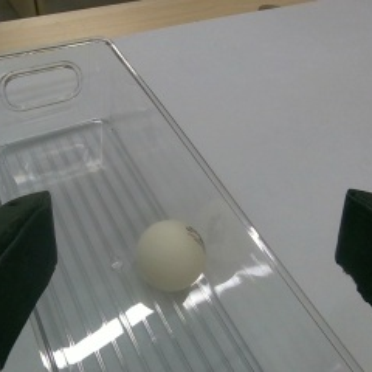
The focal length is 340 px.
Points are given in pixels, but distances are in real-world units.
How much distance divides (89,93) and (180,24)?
217 mm

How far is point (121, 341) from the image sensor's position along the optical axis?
185 mm

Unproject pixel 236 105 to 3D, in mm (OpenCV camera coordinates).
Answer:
(47, -75, 320)

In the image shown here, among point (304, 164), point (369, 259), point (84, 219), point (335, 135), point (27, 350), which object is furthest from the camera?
point (335, 135)

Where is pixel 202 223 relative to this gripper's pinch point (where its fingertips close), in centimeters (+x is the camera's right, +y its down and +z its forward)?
(0.9, 1.9, 12.5)

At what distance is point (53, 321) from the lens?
0.184 m

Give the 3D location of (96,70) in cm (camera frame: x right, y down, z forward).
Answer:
(-6.5, -8.4, 23.9)

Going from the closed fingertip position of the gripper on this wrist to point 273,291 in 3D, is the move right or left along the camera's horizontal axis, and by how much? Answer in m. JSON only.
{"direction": "right", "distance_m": 0.054}

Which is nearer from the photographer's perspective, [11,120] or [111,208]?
[111,208]

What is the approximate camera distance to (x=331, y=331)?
206 mm

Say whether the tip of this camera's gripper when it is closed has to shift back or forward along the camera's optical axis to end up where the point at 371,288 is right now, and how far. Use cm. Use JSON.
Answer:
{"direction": "back", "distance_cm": 3.0}

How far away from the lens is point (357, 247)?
0.088 metres

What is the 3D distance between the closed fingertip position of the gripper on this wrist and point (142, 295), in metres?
0.109

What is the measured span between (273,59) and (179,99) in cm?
13.4

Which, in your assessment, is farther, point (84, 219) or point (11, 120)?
point (11, 120)

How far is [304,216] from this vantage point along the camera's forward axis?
259 millimetres

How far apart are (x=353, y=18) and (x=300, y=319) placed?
430 mm

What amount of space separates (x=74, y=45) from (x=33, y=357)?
0.617 feet

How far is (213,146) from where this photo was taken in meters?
0.284

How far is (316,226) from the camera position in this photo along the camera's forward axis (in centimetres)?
25.5

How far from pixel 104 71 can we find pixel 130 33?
17.5cm

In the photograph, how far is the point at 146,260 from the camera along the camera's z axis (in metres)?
0.185

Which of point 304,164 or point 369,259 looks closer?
point 369,259

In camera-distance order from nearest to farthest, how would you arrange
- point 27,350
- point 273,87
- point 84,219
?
point 27,350
point 84,219
point 273,87

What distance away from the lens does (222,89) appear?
331 mm

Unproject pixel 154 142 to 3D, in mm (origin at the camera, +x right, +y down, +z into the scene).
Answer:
(-26, -36, 275)

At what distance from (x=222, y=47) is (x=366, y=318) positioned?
0.292 meters
